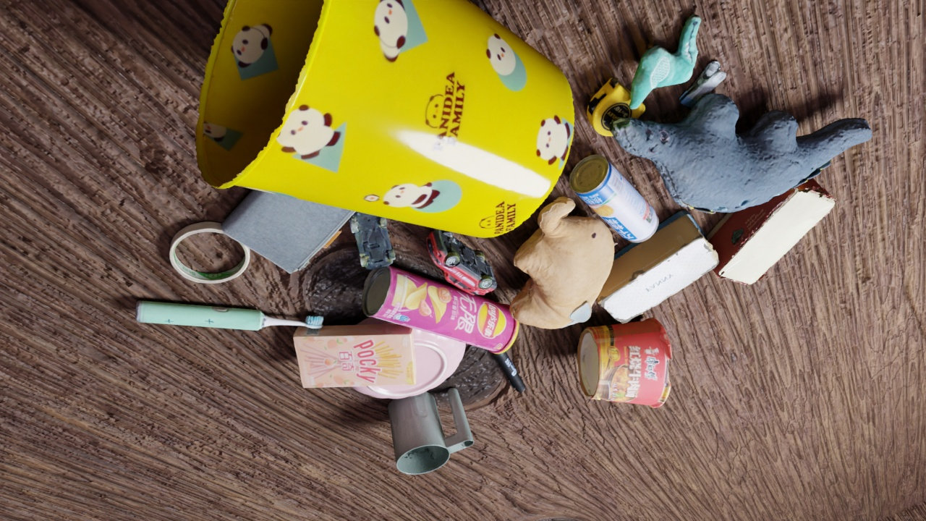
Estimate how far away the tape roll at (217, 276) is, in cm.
75.6
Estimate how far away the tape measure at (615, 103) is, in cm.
73.4
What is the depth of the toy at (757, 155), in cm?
78.5
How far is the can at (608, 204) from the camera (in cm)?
81.9
